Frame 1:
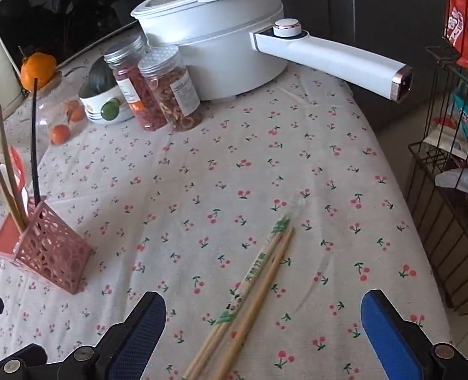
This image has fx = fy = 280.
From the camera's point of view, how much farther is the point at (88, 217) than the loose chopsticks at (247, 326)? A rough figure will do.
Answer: 14 centimeters
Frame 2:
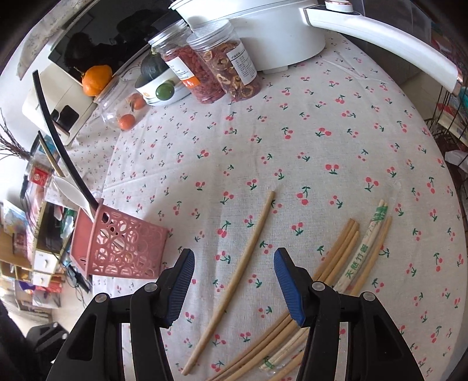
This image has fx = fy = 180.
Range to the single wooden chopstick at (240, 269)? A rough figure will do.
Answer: 16 centimeters
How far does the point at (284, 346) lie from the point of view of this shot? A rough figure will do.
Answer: 12 centimeters
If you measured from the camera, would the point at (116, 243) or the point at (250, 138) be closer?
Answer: the point at (116, 243)
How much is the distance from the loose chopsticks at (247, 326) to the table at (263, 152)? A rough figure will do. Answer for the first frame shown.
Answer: 20 centimeters
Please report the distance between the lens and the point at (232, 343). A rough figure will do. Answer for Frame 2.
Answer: 14 centimeters
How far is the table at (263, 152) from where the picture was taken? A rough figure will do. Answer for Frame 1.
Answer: 34 centimeters
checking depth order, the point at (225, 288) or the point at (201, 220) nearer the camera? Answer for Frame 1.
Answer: the point at (225, 288)
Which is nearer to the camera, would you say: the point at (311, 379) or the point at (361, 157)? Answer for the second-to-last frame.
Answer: the point at (311, 379)
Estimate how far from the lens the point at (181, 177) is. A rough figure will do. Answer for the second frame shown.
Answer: 23 centimeters
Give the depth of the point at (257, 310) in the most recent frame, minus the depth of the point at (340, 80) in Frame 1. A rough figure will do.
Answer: -27 centimeters
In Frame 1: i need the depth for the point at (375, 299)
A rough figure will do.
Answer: 9 centimeters
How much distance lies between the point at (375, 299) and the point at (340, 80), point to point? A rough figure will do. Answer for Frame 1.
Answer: 40 centimeters
